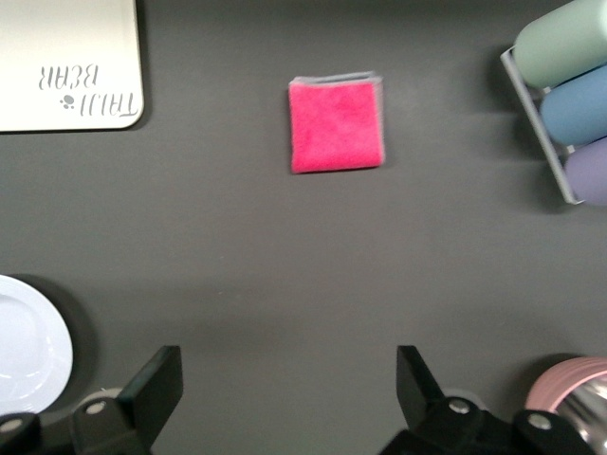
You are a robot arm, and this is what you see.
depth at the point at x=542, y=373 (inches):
20.8
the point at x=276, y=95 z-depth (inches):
19.3
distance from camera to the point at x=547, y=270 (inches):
20.1
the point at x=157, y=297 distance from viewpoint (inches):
20.8
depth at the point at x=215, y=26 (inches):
19.0
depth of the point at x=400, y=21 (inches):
18.7
